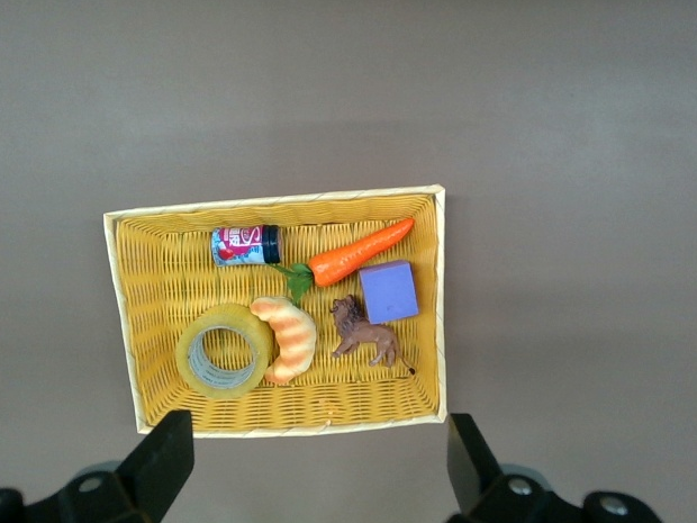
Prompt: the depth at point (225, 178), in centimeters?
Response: 55.0 centimeters

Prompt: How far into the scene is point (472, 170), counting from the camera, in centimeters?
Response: 55.1 centimeters

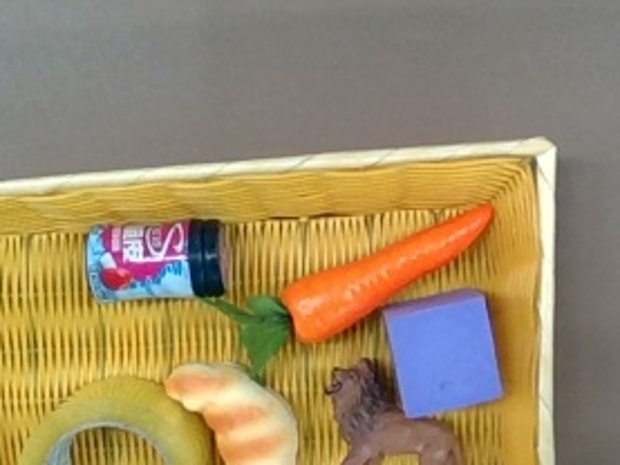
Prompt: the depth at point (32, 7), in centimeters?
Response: 55.7 centimeters

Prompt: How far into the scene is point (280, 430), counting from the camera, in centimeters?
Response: 53.6 centimeters

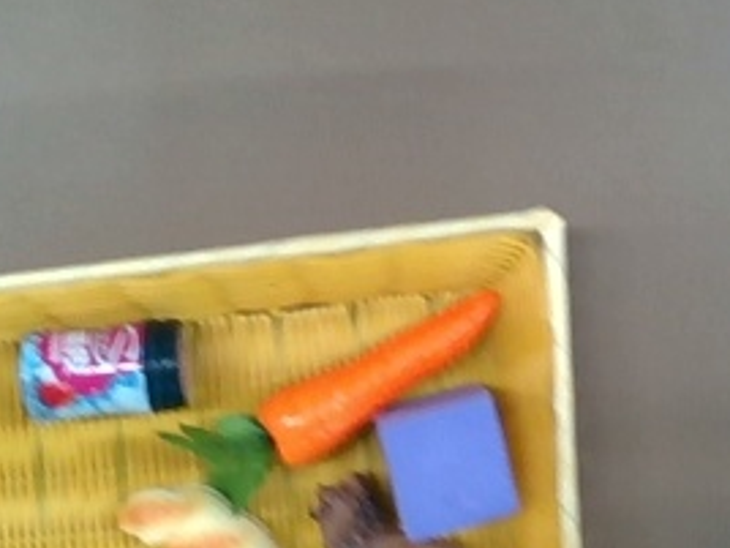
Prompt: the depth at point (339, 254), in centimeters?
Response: 51.6 centimeters

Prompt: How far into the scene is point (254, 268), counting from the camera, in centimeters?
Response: 52.1 centimeters

